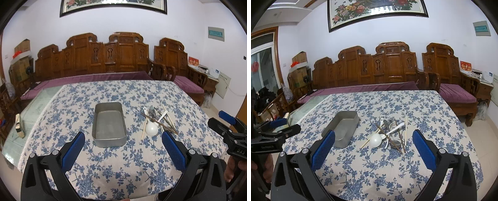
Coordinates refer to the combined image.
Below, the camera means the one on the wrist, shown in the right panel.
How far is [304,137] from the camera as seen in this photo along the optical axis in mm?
411

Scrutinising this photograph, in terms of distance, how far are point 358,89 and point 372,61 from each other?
0.508m

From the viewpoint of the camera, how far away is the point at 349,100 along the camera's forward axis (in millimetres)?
765

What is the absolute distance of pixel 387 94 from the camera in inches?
30.47

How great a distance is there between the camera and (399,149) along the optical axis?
0.315 meters

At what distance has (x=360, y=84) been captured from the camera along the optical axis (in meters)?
1.555

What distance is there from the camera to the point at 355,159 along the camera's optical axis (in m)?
0.303

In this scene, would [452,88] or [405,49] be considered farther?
[405,49]

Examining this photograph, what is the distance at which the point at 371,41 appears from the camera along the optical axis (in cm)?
131.0

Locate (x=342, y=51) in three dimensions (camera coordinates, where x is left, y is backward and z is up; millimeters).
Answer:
(577, -1457, 959)

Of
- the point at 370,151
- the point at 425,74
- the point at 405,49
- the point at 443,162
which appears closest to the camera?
the point at 443,162

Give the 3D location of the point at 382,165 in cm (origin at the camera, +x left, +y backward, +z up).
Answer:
(-2.7, -27.0, -20.6)

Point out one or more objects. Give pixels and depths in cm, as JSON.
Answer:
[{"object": "blue-flowered cloth", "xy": [374, 178], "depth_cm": 23.2}]

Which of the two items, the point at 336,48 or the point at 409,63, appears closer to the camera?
the point at 409,63

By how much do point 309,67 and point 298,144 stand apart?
216.4 centimetres

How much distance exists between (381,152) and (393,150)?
0.152ft

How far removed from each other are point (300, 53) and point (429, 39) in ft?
8.605

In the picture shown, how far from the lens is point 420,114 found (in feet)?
1.572
